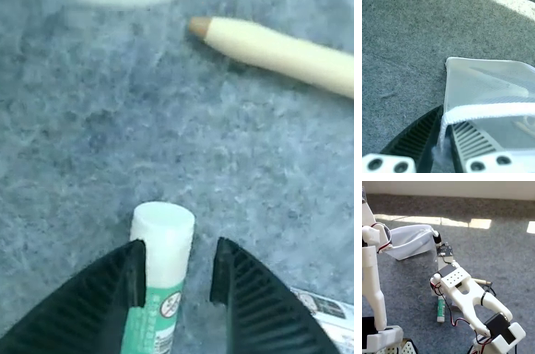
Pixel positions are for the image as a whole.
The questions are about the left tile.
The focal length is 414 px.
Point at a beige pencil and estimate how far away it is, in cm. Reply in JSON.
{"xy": [312, 68], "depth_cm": 11.9}
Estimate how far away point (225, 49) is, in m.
0.12
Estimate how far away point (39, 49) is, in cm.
12.9
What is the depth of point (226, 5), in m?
0.12
